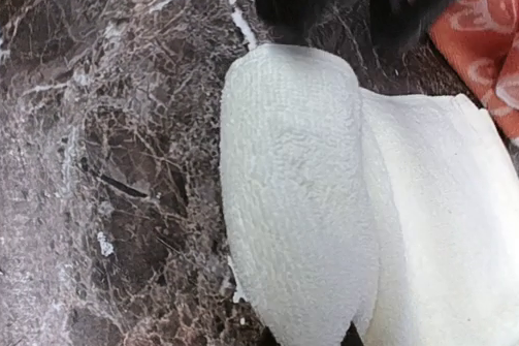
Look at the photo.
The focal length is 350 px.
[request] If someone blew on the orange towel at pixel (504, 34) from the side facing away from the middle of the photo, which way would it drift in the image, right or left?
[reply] left
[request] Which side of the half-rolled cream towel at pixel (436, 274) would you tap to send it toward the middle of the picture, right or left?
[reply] right
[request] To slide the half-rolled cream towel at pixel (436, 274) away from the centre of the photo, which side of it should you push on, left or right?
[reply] left
